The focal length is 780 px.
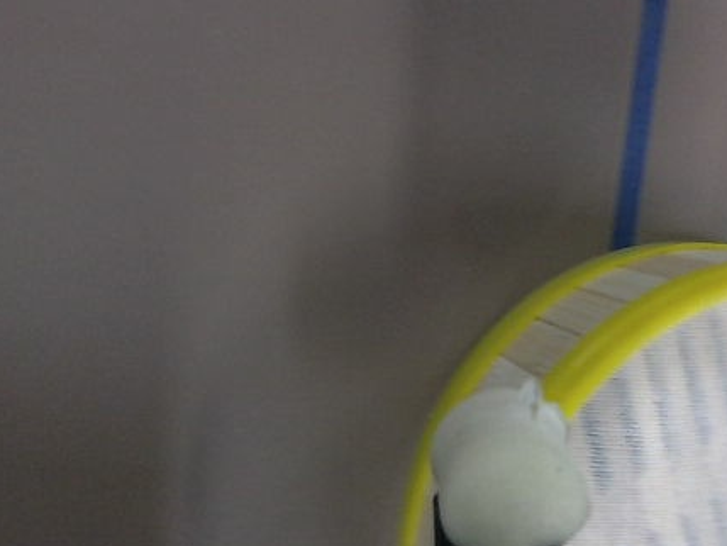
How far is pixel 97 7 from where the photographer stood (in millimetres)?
234

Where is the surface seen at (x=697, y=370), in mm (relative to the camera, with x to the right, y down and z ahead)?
(116, 34, 264)

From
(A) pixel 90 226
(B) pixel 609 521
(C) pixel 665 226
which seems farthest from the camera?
(C) pixel 665 226

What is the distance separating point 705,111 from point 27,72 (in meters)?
0.23

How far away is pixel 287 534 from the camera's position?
26.9 centimetres

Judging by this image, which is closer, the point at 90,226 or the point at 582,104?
the point at 90,226

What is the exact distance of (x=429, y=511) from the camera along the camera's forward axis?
0.23m

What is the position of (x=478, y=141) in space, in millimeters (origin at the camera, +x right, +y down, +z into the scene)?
(40, -45, 268)

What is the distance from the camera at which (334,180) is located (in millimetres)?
258

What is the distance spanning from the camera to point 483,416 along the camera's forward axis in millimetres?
158

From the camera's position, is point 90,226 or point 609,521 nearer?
point 90,226

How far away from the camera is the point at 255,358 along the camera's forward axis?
0.26m

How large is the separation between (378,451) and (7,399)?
0.12 metres

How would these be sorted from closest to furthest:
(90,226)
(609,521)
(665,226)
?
(90,226) < (609,521) < (665,226)

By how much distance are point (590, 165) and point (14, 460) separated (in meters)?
0.21

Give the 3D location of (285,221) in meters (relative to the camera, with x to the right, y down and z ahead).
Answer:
(-0.025, -0.017, 0.255)

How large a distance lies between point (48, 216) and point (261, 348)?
0.246 ft

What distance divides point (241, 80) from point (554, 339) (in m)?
0.12

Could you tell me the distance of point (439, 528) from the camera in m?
0.14

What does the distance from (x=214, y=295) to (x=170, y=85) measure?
66 mm

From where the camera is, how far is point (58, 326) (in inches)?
9.57

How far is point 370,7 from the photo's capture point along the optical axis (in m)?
0.25

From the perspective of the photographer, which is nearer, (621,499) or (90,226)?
(90,226)
